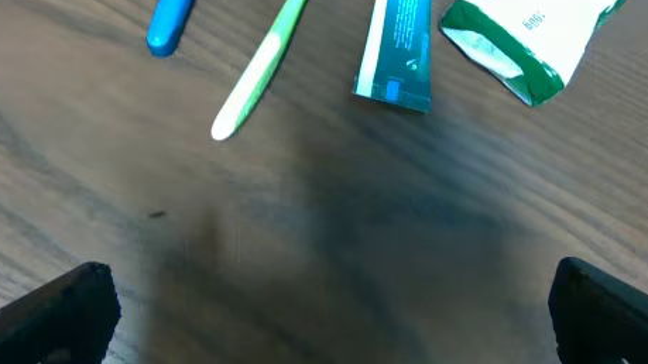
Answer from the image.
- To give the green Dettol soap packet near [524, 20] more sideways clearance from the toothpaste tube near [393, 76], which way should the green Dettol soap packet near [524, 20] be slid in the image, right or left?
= right
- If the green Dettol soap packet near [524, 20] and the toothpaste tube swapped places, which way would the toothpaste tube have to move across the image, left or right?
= right
